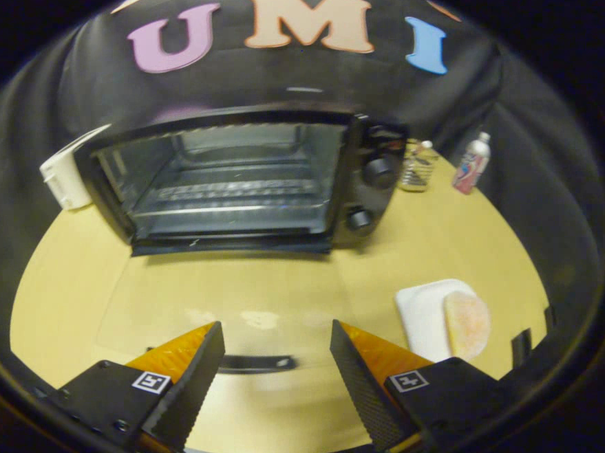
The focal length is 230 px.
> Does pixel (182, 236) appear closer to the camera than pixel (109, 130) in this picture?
No.
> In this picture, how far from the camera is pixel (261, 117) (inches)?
6.3 inches.
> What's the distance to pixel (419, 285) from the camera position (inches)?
10.6 inches.
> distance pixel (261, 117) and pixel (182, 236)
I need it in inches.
7.6 inches.
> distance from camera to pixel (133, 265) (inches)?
10.4 inches.
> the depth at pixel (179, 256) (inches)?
11.3 inches.
